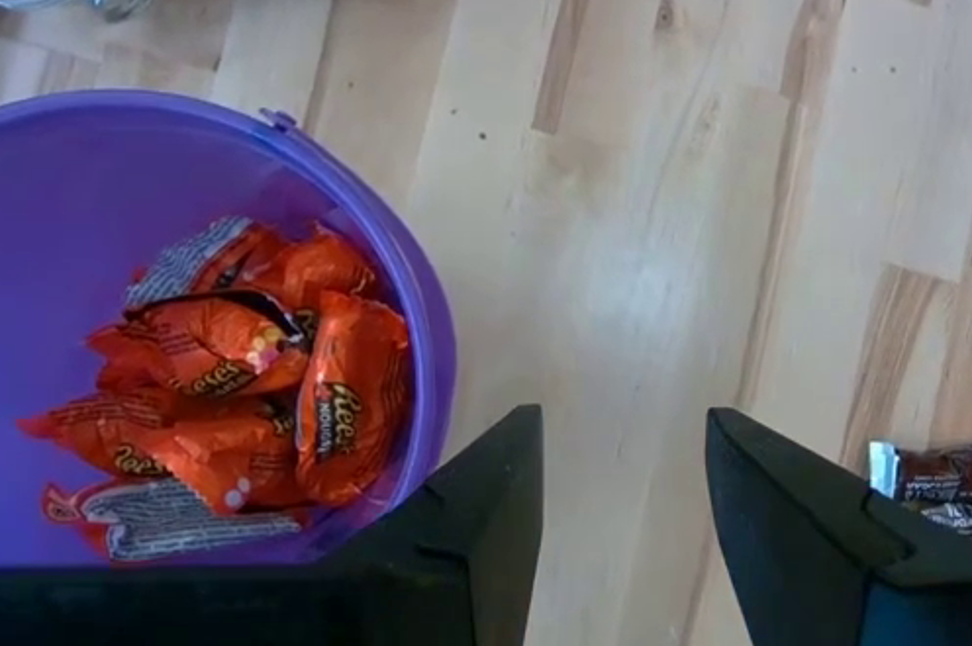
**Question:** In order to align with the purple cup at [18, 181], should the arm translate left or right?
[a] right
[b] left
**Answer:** b

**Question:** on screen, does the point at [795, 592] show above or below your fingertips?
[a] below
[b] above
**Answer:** a

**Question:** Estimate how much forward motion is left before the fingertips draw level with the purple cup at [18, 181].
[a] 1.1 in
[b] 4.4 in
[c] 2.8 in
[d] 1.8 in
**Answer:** c

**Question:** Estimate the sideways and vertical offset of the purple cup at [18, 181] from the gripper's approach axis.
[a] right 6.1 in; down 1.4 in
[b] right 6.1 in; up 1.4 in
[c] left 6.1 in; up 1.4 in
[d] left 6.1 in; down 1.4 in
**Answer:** c

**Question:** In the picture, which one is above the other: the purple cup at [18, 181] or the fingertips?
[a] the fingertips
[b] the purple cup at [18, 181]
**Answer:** b

